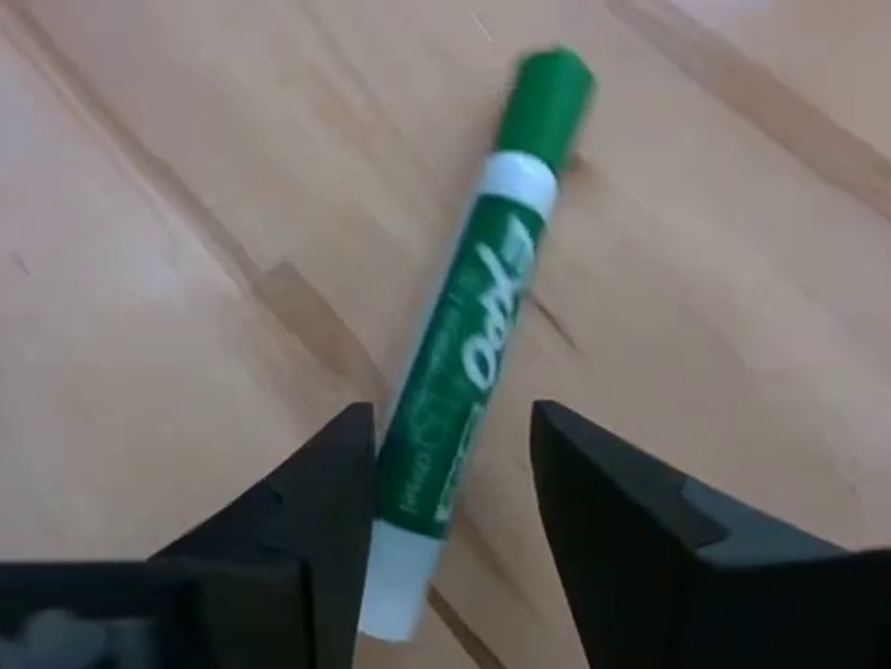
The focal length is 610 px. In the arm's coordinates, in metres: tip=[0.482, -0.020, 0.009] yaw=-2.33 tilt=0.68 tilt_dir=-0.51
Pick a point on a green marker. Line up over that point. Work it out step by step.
Green marker: at (463, 380)
Spot straight below the gripper: (465, 432)
Gap right in the picture ~ 0.000 m
Gap up in the picture ~ 0.008 m
Picture right, in the arm's axes = (cos(yaw), sin(yaw)) = (cos(-2.33), sin(-2.33)) = (-0.688, -0.725)
Picture up, in the arm's axes = (-sin(yaw), cos(yaw)) = (0.725, -0.688)
Move = gap right * picture right + gap up * picture up = 0.000 * (-0.688, -0.725) + 0.008 * (0.725, -0.688) = (0.006, -0.006) m
Goal = tip + move = (0.482, -0.020) + (0.006, -0.006) = (0.488, -0.026) m
Distance to move = sqrt(0.006**2 + (-0.006)**2) = 0.008 m
Lined up to begin with (within 0.02 m)? 0.008 < 0.02, so yes
